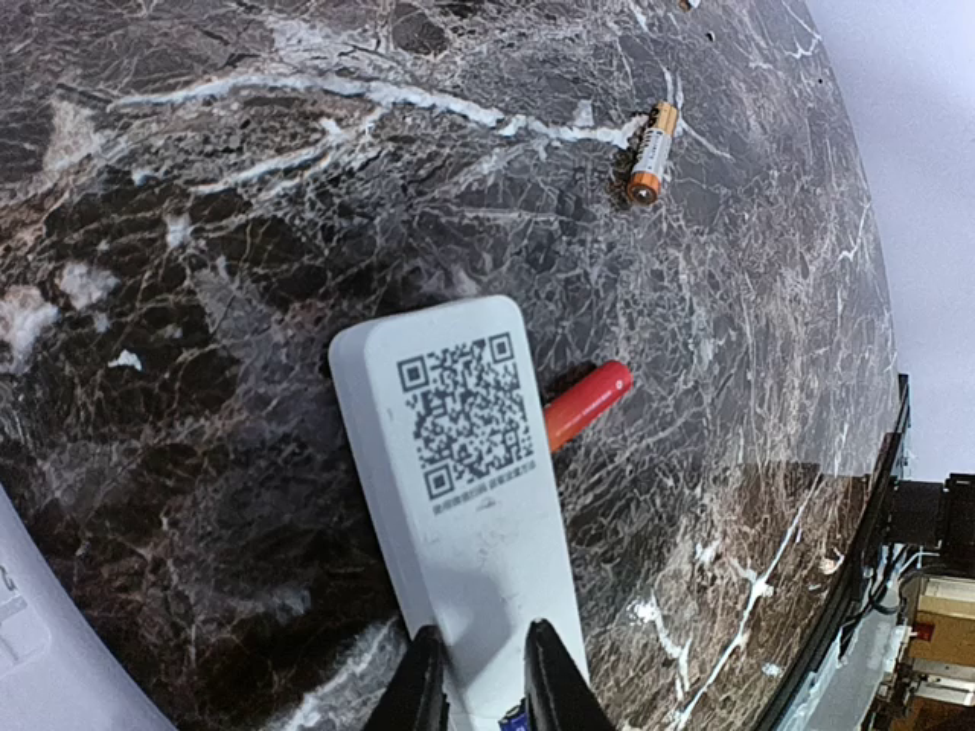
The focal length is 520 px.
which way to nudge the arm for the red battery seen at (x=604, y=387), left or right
right
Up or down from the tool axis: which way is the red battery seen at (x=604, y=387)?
up
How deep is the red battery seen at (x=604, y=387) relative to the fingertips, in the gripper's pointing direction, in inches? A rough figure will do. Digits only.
2
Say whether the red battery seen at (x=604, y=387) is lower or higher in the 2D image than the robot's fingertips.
higher
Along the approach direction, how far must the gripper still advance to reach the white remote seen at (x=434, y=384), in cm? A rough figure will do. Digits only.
2
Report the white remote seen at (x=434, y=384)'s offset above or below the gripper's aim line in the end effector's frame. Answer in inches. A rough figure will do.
up: 2
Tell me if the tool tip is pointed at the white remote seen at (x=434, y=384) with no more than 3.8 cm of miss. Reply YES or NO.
NO
